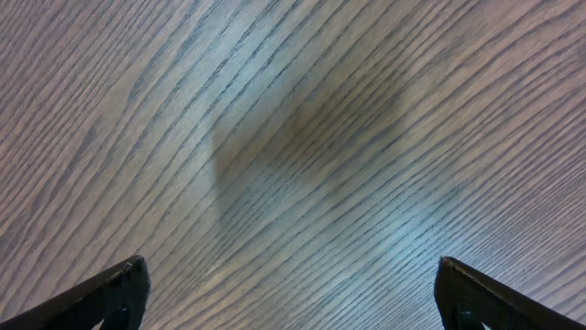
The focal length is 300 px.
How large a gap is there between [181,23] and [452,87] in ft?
0.541

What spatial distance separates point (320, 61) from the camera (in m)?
0.176

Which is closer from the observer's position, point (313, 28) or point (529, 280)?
point (313, 28)

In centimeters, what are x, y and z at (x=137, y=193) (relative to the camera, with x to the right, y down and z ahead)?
(-10.2, 2.0, 19.8)

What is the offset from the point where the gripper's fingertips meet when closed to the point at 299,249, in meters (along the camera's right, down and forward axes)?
(0.007, 0.025, 0.111)

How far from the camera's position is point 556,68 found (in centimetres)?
17.4

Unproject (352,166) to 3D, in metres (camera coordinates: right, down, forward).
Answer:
(0.039, 0.002, 0.191)

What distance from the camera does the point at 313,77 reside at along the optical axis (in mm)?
178

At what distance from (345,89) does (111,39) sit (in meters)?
0.143

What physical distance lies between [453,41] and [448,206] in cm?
10.3

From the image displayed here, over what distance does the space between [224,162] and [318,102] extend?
0.070m

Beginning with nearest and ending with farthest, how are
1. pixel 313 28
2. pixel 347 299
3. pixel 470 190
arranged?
pixel 313 28 → pixel 470 190 → pixel 347 299

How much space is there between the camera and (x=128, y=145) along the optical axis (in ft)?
0.624

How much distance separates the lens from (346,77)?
17.8 cm

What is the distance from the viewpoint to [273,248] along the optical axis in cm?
20.6

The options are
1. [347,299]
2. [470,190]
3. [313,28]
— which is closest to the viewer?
[313,28]

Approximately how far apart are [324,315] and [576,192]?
18.8 centimetres

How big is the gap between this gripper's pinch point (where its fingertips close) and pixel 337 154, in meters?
0.107

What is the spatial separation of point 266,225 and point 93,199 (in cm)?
11.9

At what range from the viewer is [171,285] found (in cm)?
21.5

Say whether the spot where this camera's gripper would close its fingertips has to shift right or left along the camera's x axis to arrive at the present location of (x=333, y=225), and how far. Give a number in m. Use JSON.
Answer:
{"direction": "right", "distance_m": 0.029}

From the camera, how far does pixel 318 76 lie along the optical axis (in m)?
0.178

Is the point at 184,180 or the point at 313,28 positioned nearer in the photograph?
the point at 313,28

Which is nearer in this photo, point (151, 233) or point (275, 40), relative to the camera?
point (275, 40)

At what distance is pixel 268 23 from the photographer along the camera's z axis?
171 millimetres

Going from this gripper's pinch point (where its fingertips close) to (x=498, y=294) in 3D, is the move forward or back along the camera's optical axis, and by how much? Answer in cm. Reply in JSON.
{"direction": "back", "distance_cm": 2.7}

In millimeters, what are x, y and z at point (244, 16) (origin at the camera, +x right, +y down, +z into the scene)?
(-26, -85, 170)
